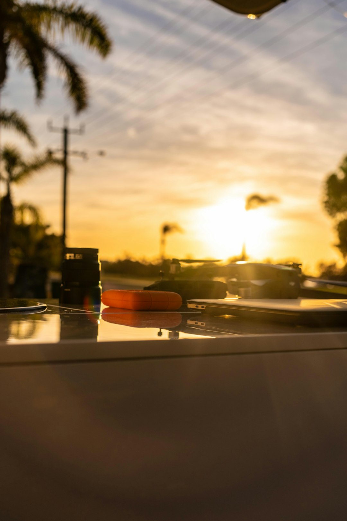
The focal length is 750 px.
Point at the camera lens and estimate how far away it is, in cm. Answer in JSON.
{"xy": [80, 277], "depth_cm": 121.4}
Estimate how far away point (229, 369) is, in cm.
97.7
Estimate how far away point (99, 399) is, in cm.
95.4
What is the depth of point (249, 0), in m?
1.188
